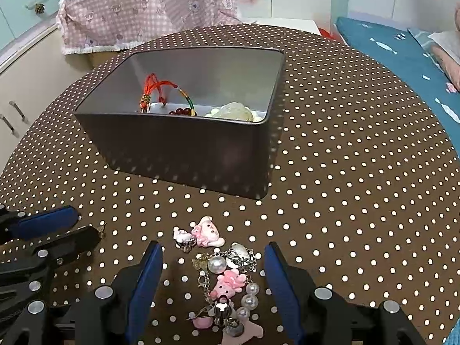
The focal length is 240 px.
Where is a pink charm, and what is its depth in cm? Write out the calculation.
Pixel: (205, 232)
Endpoints: (199, 223), (213, 246)
Size in pixels = √((213 - 199)² + (246 - 223)²) = 27 px
Real size ≈ 1.8 cm
Distance from the camera = focal length × real size / size in pixels = 240 × 1.8 / 27 = 16.0 cm
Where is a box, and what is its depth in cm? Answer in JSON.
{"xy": [218, 155], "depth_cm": 14.3}
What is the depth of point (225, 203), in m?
0.172
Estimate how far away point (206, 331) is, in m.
0.123
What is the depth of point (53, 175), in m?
0.221
